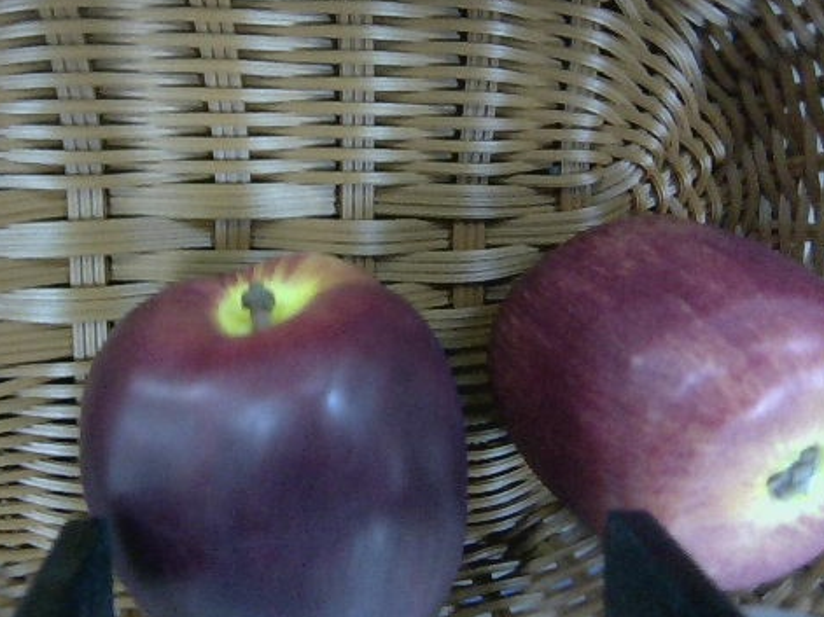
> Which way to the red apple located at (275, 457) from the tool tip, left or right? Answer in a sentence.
Relative to my fingers, the red apple located at (275, 457) is on my left.
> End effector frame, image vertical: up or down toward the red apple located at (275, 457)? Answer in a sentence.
To face the red apple located at (275, 457) head-on, the arm should shift in its camera frame up.
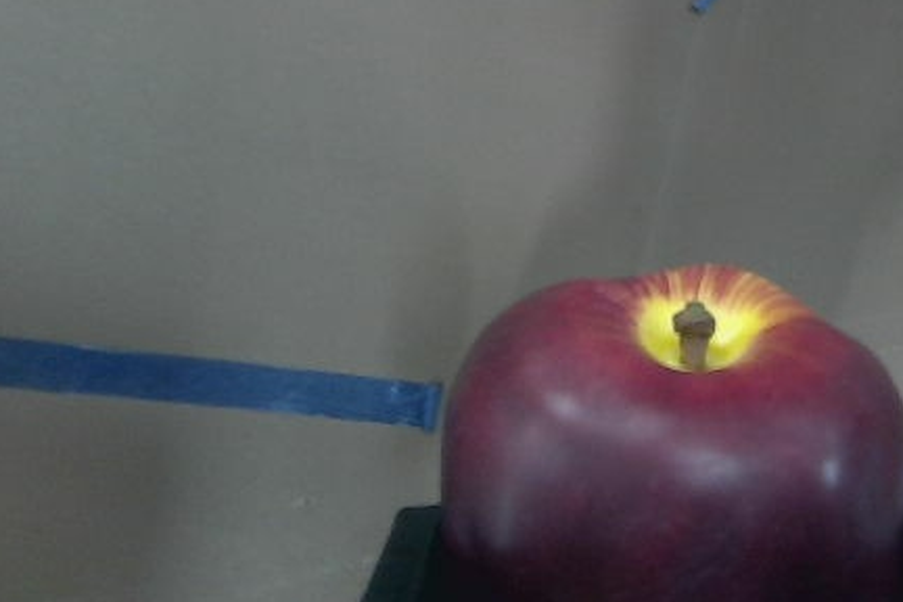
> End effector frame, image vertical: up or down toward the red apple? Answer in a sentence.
To face the red apple head-on, the arm should shift in its camera frame up.
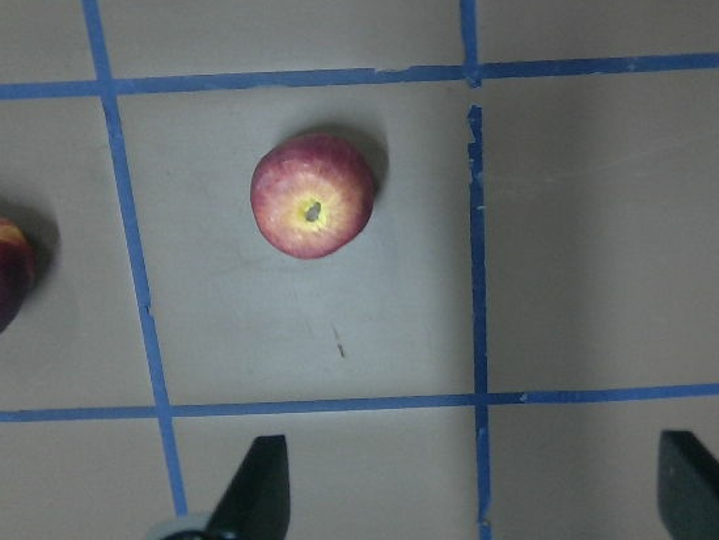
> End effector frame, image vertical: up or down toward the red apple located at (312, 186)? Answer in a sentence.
To face the red apple located at (312, 186) head-on, the arm should shift in its camera frame up.
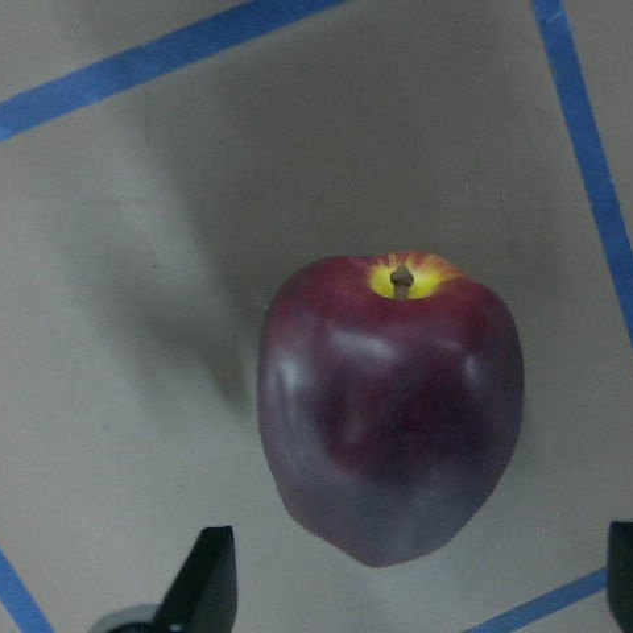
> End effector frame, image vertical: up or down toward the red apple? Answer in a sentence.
To face the red apple head-on, the arm should shift in its camera frame up.
